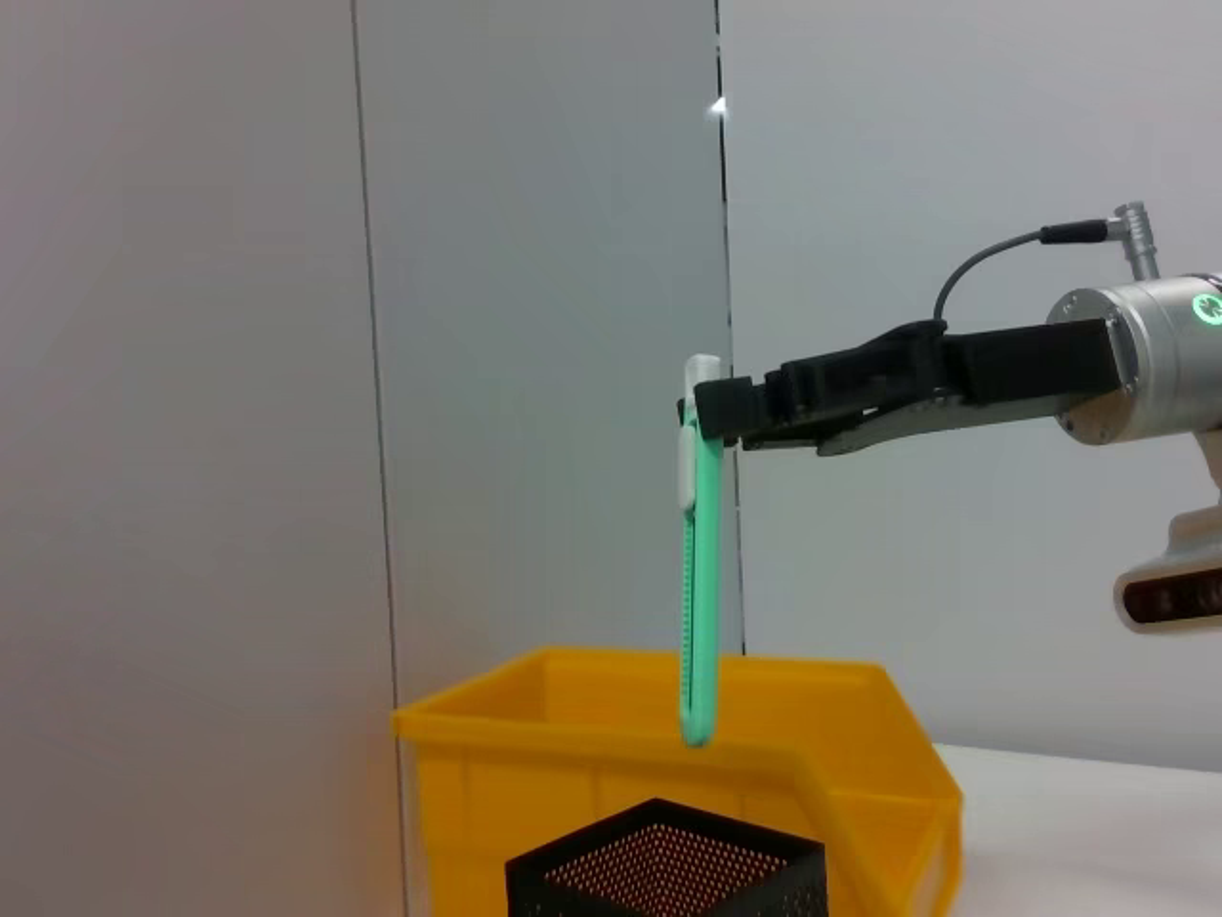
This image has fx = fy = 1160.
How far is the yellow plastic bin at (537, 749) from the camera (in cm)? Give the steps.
Actual span ~ 23.8 cm
Edge pixels: (419, 783), (953, 783)
Apparent span = 953 - 419 = 534 px
Depth = focal length * actual span / apparent span = 1160 * 23.8 / 534 = 51.7 cm
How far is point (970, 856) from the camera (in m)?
0.603
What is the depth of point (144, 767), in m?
0.440
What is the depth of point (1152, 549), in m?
0.763
